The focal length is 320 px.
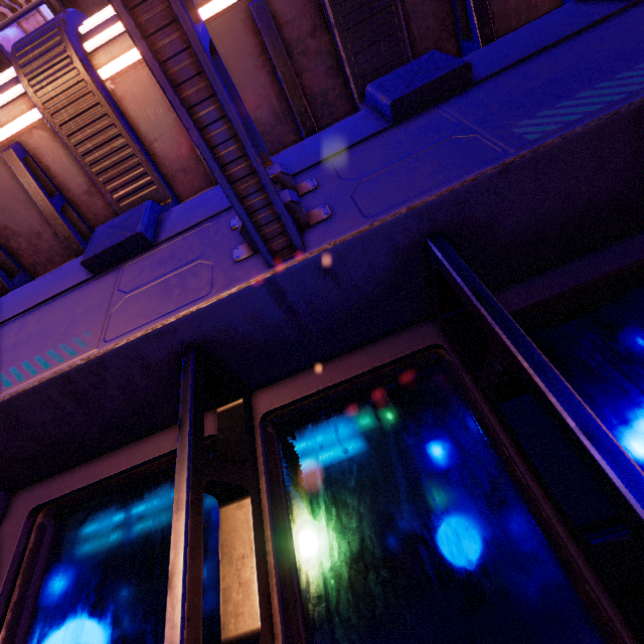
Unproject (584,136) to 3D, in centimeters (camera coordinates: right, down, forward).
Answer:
(96, -68, 118)

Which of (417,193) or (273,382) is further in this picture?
(273,382)

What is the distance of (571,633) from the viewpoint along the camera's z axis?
97 cm

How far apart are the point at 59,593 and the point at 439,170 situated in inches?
105

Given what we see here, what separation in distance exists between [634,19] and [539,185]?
98cm

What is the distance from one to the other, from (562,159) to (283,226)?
3.57 feet

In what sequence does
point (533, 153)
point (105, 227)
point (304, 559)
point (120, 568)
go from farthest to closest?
1. point (105, 227)
2. point (120, 568)
3. point (304, 559)
4. point (533, 153)

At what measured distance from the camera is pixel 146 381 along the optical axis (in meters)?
1.54

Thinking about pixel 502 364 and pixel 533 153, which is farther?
pixel 533 153

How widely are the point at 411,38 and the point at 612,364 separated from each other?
2.22 m

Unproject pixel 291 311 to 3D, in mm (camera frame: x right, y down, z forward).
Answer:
(-136, -47, 1431)

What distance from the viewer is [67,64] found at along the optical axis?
1905 mm

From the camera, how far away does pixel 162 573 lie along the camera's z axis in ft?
4.89

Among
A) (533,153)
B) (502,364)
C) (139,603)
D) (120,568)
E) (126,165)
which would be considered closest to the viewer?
(502,364)

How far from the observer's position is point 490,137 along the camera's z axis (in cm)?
131

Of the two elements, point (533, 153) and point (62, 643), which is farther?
point (62, 643)

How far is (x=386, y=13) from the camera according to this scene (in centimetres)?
193

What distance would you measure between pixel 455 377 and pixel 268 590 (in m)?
1.10

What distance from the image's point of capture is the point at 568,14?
64.4 inches

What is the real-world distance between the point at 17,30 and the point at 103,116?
11.7 m

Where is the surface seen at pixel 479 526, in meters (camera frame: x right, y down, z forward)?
(0.58, 0.75, 1.18)

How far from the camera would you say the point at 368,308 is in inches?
58.1

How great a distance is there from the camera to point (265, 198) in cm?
119
